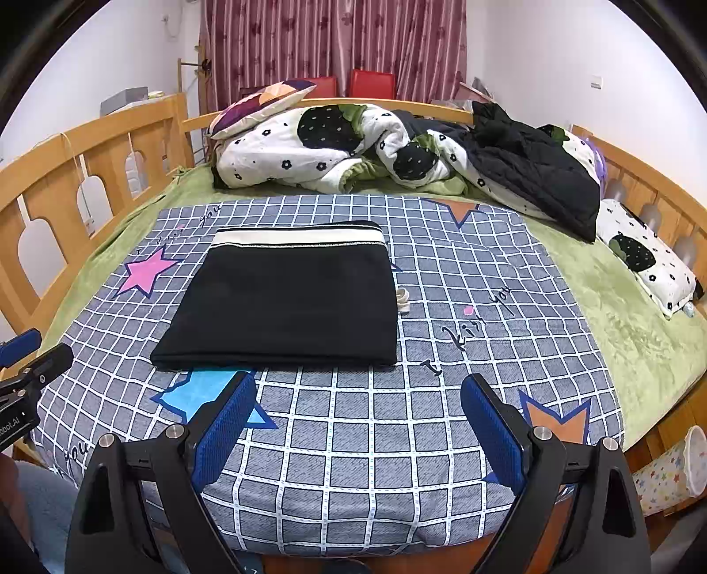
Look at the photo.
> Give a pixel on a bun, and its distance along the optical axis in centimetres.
Not visible
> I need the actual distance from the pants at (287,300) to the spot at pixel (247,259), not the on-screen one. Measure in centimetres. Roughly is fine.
12
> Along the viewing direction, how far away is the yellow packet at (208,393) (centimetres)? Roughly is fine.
Not in this picture
